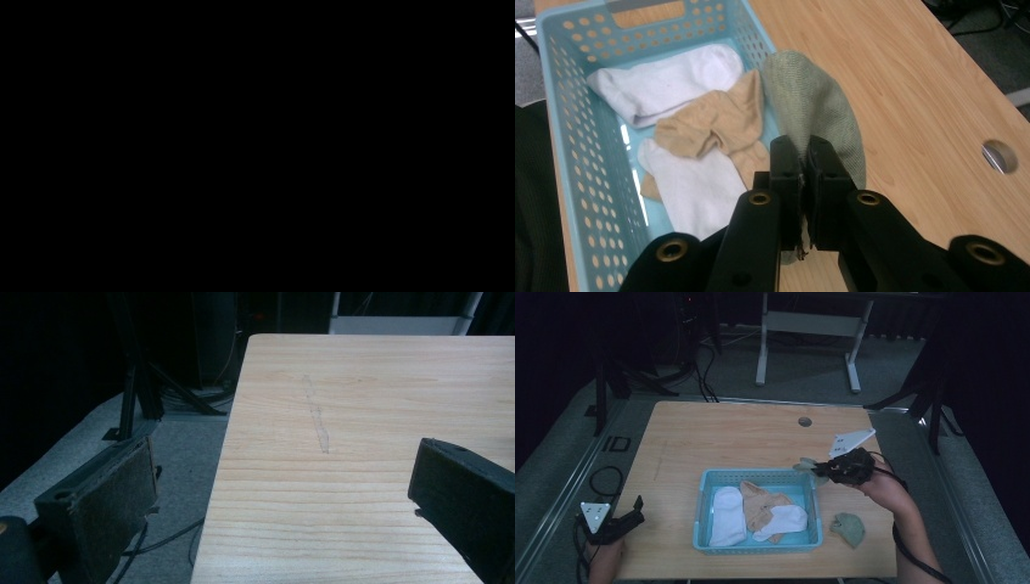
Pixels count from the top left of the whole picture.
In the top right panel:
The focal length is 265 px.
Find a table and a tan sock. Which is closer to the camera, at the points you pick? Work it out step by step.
Table: pixel (904, 110), depth ≈ 36.7 cm
Tan sock: pixel (709, 124), depth ≈ 30.3 cm
Compare the depths: 30.3 < 36.7
Answer: tan sock
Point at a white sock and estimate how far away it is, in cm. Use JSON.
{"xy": [666, 83], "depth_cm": 32.4}
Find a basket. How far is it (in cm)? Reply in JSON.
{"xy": [572, 158], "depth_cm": 21.5}
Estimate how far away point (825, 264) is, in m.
0.272
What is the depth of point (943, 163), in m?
0.339
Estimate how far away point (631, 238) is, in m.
0.257
